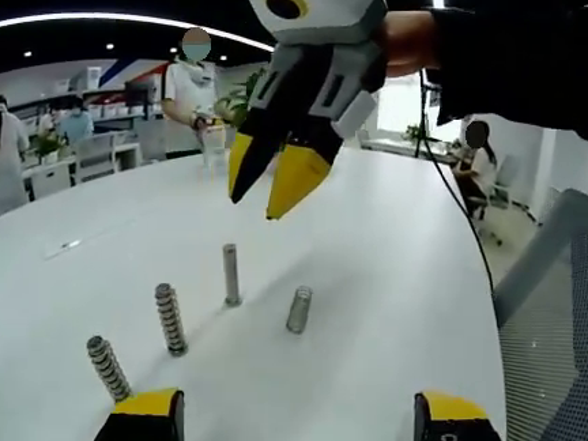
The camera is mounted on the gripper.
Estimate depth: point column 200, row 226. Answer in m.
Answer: 0.445 metres from the camera.
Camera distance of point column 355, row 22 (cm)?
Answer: I'd say 13.8 centimetres.
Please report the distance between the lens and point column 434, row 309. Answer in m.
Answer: 0.254 metres from the camera.
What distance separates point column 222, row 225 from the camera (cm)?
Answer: 44.9 centimetres from the camera.
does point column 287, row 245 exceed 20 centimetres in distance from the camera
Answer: Yep.
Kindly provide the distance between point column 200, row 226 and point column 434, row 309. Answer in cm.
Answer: Approximately 35.7 centimetres.
